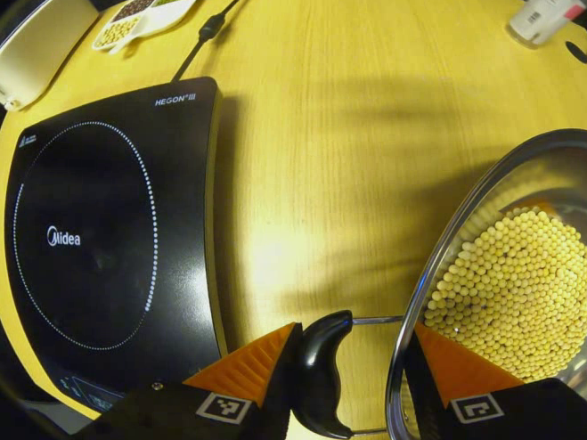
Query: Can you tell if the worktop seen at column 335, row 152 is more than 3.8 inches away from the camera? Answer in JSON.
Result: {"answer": true}
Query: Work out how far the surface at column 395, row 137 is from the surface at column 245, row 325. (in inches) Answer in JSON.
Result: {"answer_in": 6.7}
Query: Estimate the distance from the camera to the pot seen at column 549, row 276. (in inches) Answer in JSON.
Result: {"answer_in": 5.7}
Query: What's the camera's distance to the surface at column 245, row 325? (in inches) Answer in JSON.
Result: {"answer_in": 6.7}
